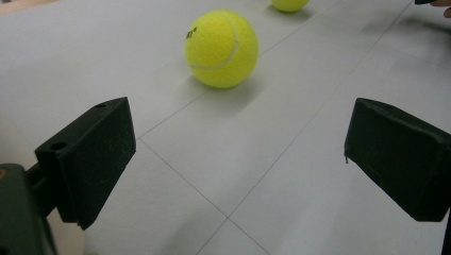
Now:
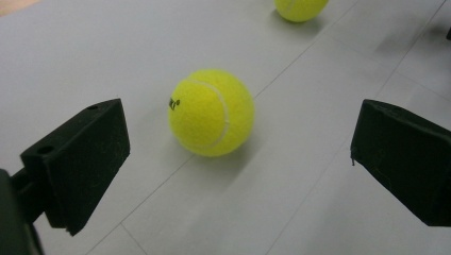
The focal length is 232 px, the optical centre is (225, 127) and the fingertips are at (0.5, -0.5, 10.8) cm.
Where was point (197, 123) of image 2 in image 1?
[211, 41]
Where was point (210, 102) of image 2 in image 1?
[223, 23]
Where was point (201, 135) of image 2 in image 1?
[215, 52]
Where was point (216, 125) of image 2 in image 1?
[228, 42]
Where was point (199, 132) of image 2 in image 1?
[213, 49]
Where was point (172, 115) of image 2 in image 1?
[190, 40]
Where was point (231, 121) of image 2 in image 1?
[240, 40]
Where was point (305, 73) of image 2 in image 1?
[299, 43]
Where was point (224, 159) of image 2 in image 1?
[233, 95]
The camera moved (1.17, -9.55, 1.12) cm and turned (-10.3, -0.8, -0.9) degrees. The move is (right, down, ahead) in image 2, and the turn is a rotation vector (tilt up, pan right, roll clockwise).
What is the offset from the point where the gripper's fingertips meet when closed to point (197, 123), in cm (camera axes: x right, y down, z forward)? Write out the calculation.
Same point in image 1: (211, 41)
Lens distortion: small
Without the rotation = (211, 41) rotated by (10.3, 0.8, 0.9) degrees = (215, -11)
Disparity in y = -11 − 123 = -134 px
Pixels from centre = -11 − 127 = -138 px
Depth = (focal length × move down − pixels from centre × move ahead) ÷ disparity = (232 × (-9.55) − (-138) × 1.12) ÷ (-134) = (-2215.6 − (-154.56)) ÷ (-134) = -2061.04 ÷ (-134) = 15.4 cm
Right of the camera = (x − centre x) × depth ÷ focal length = (197 − 225) × 15.4 ÷ 232 = -1.9 cm
Down from the camera = (y − centre y) × depth ÷ focal length = (123 − 127) × 15.4 ÷ 232 = -0.3 cm
From the fingertips = (right, down, depth) − fingertips = (-1.9, -0.3, 15.4) − (0.5, -0.5, 10.8) = (-2.4, 0.2, 4.6) cm
Would the fingertips close on that exact spot? no
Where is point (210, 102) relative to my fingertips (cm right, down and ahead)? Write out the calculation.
Same point in image 1: (223, 23)
Lens distortion: small
Without the rotation = (223, 23) rotated by (10.3, 0.8, 0.9) degrees = (228, -32)
Disparity in y = -32 − 102 = -134 px
Pixels from centre = -32 − 127 = -159 px
Depth = (focal length × move down − pixels from centre × move ahead) ÷ disparity = (232 × (-9.55) − (-159) × 1.12) ÷ (-134) = (-2215.6 − (-178.08)) ÷ (-134) = -2037.52 ÷ (-134) = 15.2 cm
Right of the camera = (x − centre x) × depth ÷ focal length = (210 − 225) × 15.2 ÷ 232 = -1.0 cm
Down from the camera = (y − centre y) × depth ÷ focal length = (102 − 127) × 15.2 ÷ 232 = -1.6 cm
From the fingertips = (right, down, depth) − fingertips = (-1.0, -1.6, 15.2) − (0.5, -0.5, 10.8) = (-1.5, -1.1, 4.4) cm
Would the fingertips close on that exact spot? no
